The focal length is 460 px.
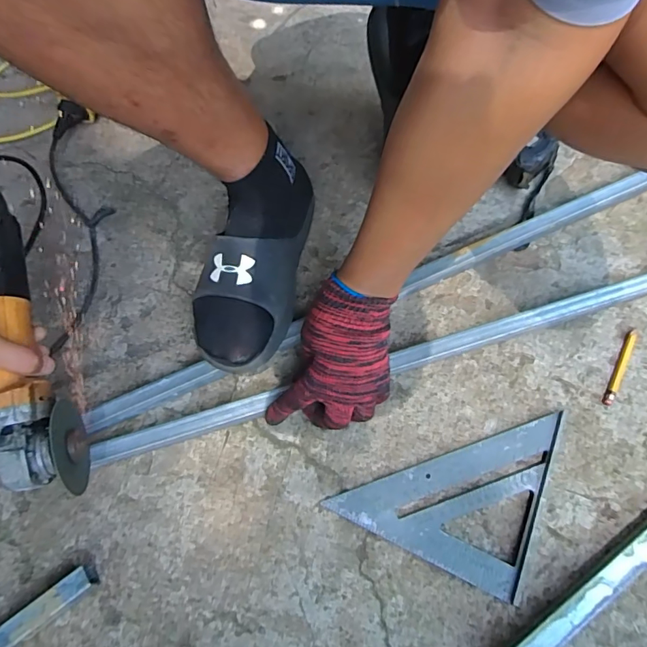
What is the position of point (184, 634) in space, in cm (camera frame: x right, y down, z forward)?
(-11.9, 26.5, 39.7)

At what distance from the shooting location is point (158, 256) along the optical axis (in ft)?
1.91

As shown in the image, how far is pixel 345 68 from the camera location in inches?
28.32

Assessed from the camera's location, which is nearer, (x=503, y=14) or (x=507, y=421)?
(x=503, y=14)

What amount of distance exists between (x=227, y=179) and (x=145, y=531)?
343 millimetres

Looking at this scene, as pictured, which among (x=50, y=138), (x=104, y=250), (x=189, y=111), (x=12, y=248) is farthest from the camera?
(x=50, y=138)

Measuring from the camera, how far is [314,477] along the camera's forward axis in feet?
1.48

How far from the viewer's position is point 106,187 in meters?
0.64

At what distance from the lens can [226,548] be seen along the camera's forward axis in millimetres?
426

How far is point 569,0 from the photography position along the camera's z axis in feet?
0.65

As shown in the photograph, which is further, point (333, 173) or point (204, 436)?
point (333, 173)

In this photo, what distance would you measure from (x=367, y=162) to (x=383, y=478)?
412 millimetres

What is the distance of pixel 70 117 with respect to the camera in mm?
669

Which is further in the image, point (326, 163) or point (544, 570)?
point (326, 163)

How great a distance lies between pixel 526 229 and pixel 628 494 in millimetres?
295

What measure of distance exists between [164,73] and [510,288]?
0.42m

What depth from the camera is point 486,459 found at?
44.0 cm

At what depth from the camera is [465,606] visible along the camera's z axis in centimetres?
39.3

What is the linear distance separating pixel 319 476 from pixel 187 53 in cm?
37.0

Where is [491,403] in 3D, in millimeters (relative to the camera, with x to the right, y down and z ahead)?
(172, 81, 471)

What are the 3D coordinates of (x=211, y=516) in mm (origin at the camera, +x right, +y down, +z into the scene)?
(-106, 183, 440)

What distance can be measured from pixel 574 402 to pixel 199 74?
451mm

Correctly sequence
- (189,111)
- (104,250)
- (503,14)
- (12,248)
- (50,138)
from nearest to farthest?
(503,14)
(189,111)
(12,248)
(104,250)
(50,138)
